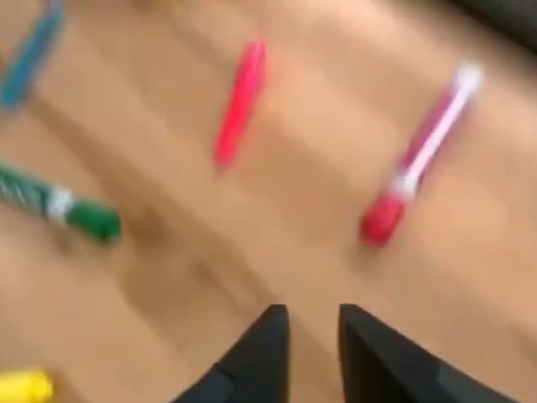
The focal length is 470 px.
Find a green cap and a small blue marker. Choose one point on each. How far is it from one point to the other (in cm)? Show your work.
Green cap: pixel (94, 217), depth ~ 23.8 cm
Small blue marker: pixel (14, 86), depth ~ 28.8 cm
Offset across the image ~ 11.0 cm
Depth offset = 28.8 - 23.8 = 5.0 cm
Straight-line distance = sqrt(offset across the image**2 + depth offset**2) = sqrt(11.0**2 + 5.0**2) = 12.1 cm
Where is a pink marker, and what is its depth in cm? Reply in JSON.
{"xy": [383, 216], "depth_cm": 23.2}
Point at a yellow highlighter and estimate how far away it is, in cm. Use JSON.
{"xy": [9, 393], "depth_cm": 20.8}
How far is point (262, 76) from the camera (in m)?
0.279
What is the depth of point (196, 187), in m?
0.259
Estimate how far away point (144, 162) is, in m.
0.266
